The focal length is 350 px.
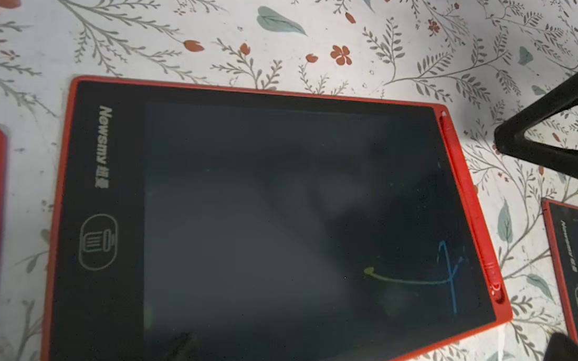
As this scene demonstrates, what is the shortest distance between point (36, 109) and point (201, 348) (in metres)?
0.116

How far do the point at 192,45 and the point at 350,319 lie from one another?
15.9cm

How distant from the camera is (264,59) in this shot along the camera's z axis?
0.710 ft

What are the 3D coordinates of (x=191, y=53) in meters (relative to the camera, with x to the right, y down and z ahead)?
(-0.050, -0.066, 0.204)

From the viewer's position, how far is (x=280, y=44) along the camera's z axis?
0.223 m

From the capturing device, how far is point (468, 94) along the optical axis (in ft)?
0.856

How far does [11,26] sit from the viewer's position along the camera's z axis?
0.605 feet

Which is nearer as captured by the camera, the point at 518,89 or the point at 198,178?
the point at 198,178

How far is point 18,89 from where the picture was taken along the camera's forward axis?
17.6cm

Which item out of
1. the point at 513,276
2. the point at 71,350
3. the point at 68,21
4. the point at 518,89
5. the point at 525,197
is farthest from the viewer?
the point at 518,89

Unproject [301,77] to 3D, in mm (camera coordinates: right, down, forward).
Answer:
(9, -60, 219)

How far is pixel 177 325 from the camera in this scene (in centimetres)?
15.7

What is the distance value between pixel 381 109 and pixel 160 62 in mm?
128

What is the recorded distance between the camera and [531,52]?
311 mm

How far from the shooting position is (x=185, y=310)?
6.28 inches

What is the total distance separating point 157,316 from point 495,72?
0.985 feet

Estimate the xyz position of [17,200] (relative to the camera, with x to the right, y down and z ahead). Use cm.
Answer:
(-9.9, 0.6, 16.3)

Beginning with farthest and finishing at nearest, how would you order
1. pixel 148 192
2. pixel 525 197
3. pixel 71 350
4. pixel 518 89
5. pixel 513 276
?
pixel 518 89 > pixel 525 197 > pixel 513 276 > pixel 148 192 > pixel 71 350

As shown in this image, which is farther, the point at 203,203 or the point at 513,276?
the point at 513,276

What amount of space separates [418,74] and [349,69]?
6.1 centimetres

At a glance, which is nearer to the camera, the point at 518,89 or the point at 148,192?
the point at 148,192

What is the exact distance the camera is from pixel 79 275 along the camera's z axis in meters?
0.155

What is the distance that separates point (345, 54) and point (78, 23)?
0.475 ft
